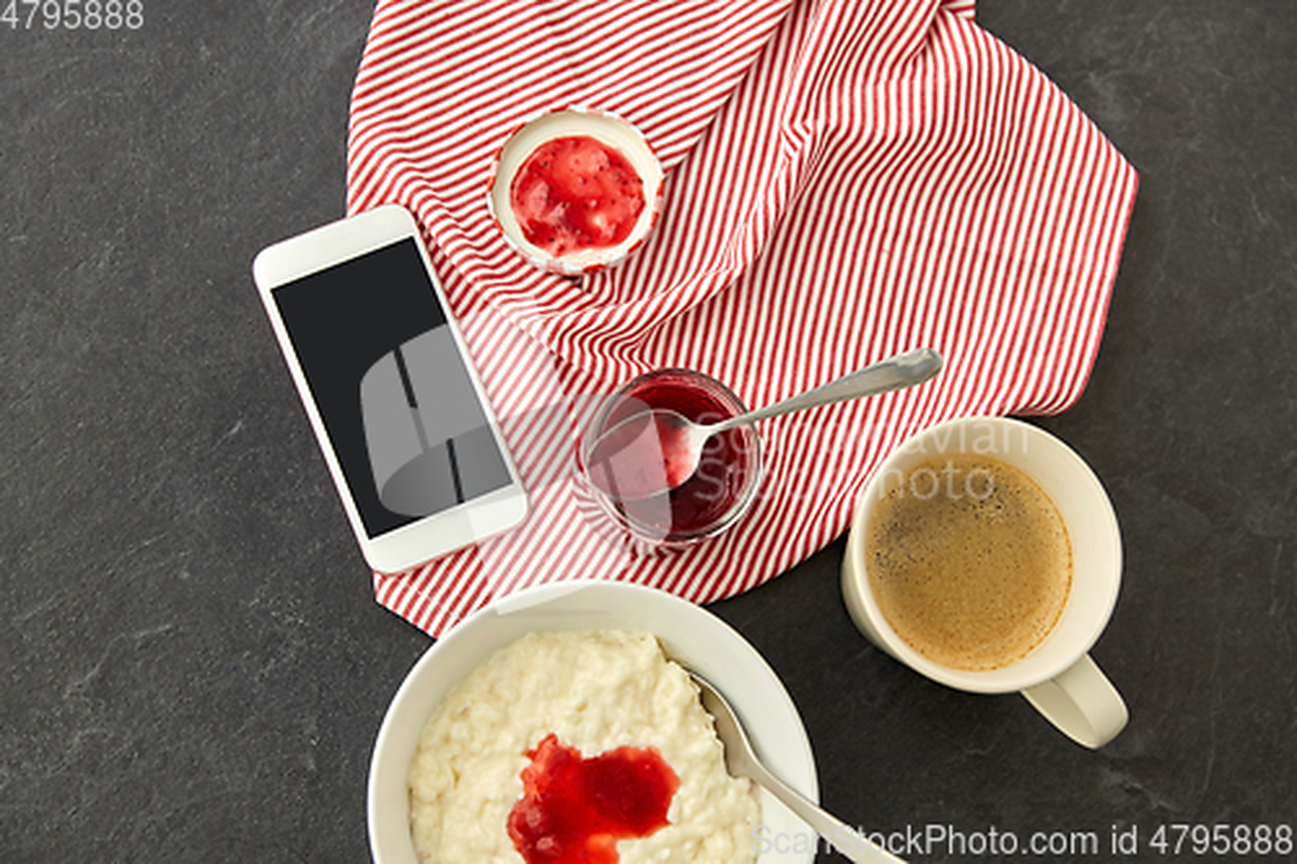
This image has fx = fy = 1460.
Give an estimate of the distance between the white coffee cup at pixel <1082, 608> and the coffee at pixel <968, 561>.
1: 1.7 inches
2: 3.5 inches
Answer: 1
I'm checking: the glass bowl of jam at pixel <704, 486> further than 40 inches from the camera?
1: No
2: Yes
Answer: 1
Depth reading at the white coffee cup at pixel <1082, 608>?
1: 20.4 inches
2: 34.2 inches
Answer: 1
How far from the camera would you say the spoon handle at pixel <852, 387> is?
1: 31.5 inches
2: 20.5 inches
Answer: 2
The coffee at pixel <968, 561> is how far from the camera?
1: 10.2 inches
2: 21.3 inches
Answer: 2
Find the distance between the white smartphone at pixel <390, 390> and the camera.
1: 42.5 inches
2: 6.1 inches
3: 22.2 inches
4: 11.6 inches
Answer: 3
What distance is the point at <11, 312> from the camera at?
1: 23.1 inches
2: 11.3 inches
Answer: 1
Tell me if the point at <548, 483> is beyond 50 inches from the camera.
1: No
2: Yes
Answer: 1
